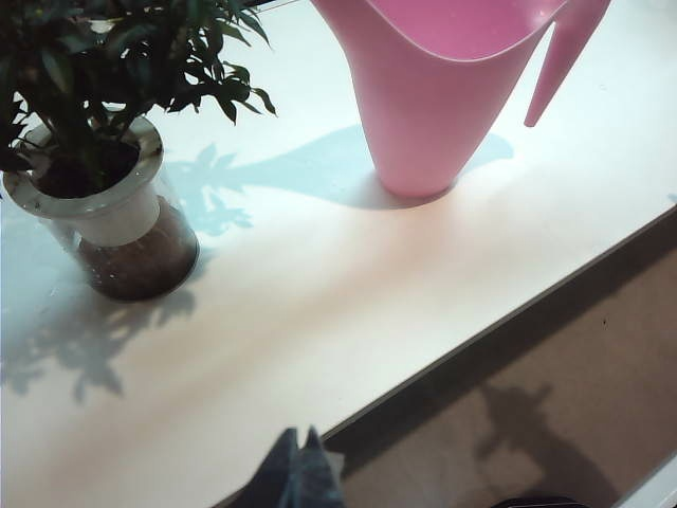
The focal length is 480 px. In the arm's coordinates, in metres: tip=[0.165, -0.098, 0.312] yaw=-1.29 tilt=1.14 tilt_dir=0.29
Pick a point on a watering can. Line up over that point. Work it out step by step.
Watering can: at (434, 107)
Where the gripper would land: below the picture
Offset right in the picture ≈ 0.072 m
Offset up in the picture ≈ 0.292 m
Picture right, in the arm's axes = (cos(yaw), sin(yaw)) = (cos(-1.29), sin(-1.29)) = (0.277, -0.961)
Picture up, in the arm's axes = (-sin(yaw), cos(yaw)) = (0.961, 0.277)
Move = offset right × picture right + offset up × picture up = 0.072 × (0.277, -0.961) + 0.292 × (0.961, 0.277) = (0.301, 0.012) m
New position = tip + move = (0.165, -0.098) + (0.301, 0.012) = (0.466, -0.086) m
Length of the move = √(0.301² + 0.012²) = 0.301 m
Lined up before moving (within 0.02 m)? 0.301 ≥ 0.02, so no
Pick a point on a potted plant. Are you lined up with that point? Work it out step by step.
Potted plant: at (101, 137)
Where the gripper would land: below the picture
Offset right in the picture ≈ -0.178 m
Offset up in the picture ≈ 0.253 m
Picture right, in the arm's axes = (cos(yaw), sin(yaw)) = (cos(-1.29), sin(-1.29)) = (0.277, -0.961)
Picture up, in the arm's axes = (-sin(yaw), cos(yaw)) = (0.961, 0.277)
Move = offset right × picture right + offset up × picture up = -0.178 × (0.277, -0.961) + 0.253 × (0.961, 0.277) = (0.194, 0.241) m
New position = tip + move = (0.165, -0.098) + (0.194, 0.241) = (0.359, 0.143) m
Length of the move = √(0.194² + 0.241²) = 0.309 m
Lined up (within 0.02 m)? 0.309 ≥ 0.02, so no
